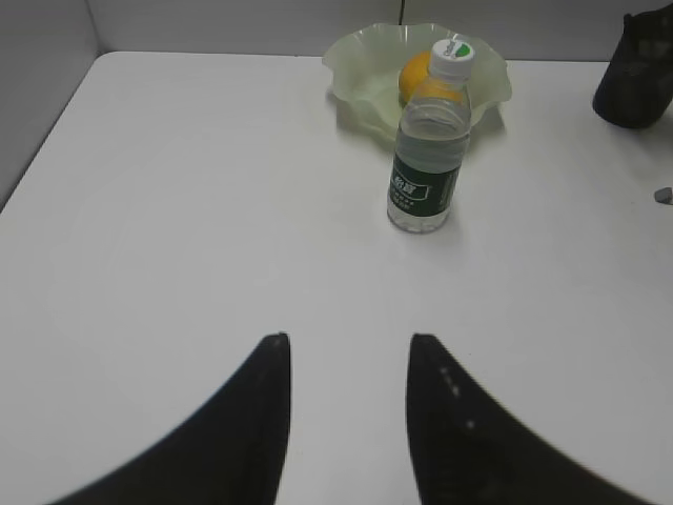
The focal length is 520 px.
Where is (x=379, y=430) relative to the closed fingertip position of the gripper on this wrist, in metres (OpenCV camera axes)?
(0.026, 0.098, 0.232)

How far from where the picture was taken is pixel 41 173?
0.52 meters

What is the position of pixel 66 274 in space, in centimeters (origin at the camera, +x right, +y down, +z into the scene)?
(-22.5, 3.3, 43.6)

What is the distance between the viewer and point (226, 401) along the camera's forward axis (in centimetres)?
8.8

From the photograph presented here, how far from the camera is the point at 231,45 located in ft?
2.28

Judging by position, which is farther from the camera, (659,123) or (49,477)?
(659,123)

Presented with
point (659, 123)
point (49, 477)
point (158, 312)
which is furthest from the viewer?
point (659, 123)

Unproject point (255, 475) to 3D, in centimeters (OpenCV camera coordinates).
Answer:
(-1.3, 3.7, 8.1)

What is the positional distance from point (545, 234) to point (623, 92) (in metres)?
0.23

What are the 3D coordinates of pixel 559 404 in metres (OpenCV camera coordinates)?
(0.158, 0.120, 0.369)

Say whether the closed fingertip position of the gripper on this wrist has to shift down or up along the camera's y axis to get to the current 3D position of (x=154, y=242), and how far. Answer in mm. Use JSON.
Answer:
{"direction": "up", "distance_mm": 28}

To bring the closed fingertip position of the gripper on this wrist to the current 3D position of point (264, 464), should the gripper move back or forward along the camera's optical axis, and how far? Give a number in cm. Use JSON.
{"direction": "back", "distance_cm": 3.1}

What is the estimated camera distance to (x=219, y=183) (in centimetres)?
51.9

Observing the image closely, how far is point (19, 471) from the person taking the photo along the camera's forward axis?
12.90 inches

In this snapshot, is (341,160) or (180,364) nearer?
(180,364)

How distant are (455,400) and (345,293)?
1.126 ft

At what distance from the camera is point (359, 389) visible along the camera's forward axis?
372mm

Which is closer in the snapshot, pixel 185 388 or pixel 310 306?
pixel 185 388

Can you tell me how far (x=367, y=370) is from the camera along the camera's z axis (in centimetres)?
38.2

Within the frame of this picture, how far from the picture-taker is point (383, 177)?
1.746ft

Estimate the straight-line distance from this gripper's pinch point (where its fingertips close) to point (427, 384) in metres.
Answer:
0.03

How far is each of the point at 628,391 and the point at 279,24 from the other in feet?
1.85

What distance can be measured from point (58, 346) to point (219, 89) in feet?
1.20

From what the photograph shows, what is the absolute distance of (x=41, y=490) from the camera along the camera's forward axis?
0.32m

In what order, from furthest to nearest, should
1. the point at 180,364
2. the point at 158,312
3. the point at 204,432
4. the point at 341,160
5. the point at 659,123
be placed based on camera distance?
the point at 659,123 → the point at 341,160 → the point at 158,312 → the point at 180,364 → the point at 204,432

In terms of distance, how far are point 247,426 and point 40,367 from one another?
0.36 metres

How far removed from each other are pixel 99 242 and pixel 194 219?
3.27 inches
